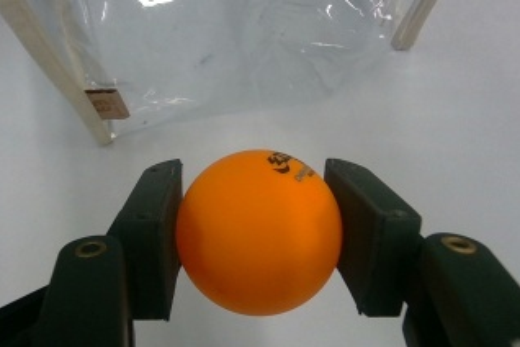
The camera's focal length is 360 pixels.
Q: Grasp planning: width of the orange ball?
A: About 4.1 cm
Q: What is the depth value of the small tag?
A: About 20.1 cm
